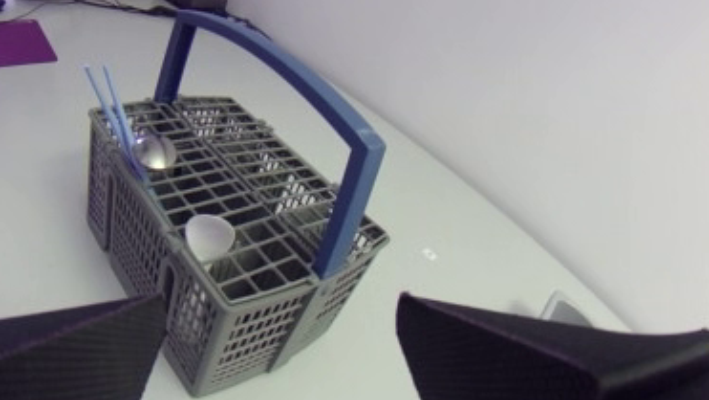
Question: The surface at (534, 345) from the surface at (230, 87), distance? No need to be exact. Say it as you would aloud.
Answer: Seventy-four centimetres.

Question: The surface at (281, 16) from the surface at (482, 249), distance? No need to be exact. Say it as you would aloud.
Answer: Seventy-five centimetres.

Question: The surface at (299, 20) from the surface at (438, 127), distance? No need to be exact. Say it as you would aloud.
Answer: Forty-four centimetres.

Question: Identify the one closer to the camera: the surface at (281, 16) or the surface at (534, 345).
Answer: The surface at (534, 345).

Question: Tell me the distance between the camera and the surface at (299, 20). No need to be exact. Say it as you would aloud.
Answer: Ninety-eight centimetres.

